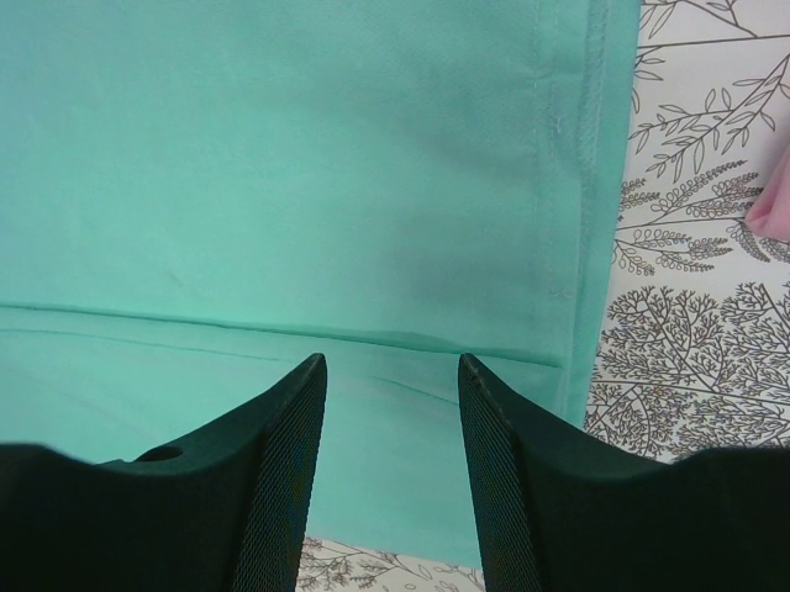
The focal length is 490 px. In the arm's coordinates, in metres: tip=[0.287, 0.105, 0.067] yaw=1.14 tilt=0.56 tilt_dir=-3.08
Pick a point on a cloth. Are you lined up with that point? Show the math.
Cloth: pixel (385, 178)
Spot straight below the gripper: (431, 299)
Offset right in the image ≈ -0.019 m
Offset up in the image ≈ 0.048 m
Image right, in the arm's axes = (cos(yaw), sin(yaw)) = (cos(1.14), sin(1.14)) = (0.418, 0.909)
Image up, in the arm's axes = (-sin(yaw), cos(yaw)) = (-0.909, 0.418)
Move = offset right × image right + offset up × image up = -0.019 × (0.418, 0.909) + 0.048 × (-0.909, 0.418) = (-0.052, 0.003) m
Goal = tip + move = (0.287, 0.105) + (-0.052, 0.003) = (0.235, 0.108) m
Length of the move = √((-0.052)² + 0.003²) = 0.052 m
Lined up (within 0.02 m)? 0.052 ≥ 0.02, so no
